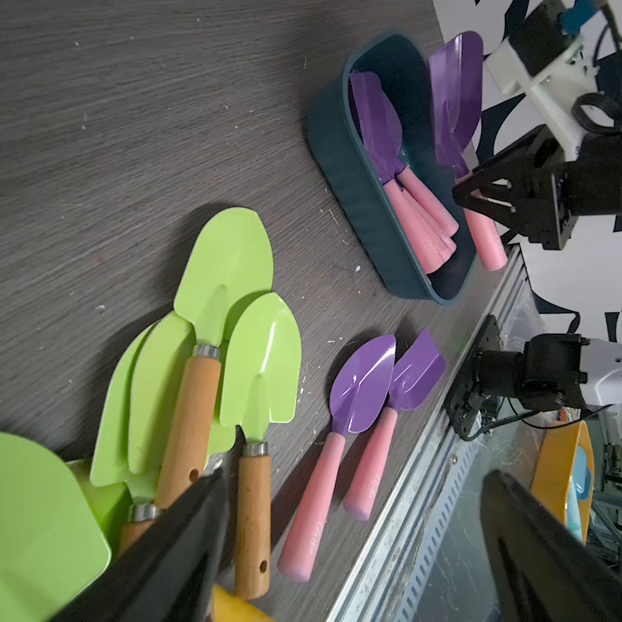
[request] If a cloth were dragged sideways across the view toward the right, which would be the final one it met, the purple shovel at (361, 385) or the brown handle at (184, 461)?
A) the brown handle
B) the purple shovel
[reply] B)
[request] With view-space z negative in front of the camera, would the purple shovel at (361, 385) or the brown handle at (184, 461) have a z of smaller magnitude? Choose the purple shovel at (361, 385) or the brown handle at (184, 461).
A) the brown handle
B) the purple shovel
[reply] A)
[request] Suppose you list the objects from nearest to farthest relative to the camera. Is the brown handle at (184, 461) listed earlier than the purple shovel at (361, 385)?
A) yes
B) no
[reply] A)
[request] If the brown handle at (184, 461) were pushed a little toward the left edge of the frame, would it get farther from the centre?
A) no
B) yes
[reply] B)
